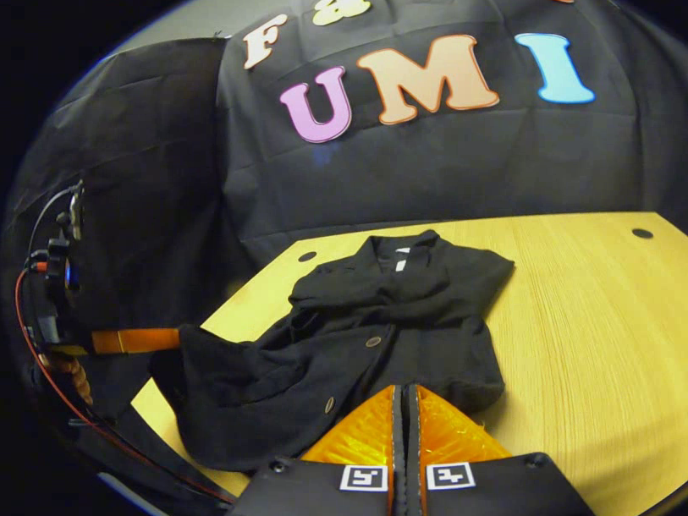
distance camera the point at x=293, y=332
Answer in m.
0.396 m.

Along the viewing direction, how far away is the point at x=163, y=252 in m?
0.988 m or so.

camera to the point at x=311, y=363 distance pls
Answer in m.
It's about 0.343 m away.

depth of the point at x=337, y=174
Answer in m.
0.945 m, roughly.

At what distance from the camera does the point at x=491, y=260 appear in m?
It's about 0.416 m away.

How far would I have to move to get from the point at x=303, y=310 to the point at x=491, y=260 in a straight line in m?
That's roughly 0.314 m.

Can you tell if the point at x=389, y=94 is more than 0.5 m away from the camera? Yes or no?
Yes

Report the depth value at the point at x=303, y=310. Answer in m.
Estimated at 0.405 m.

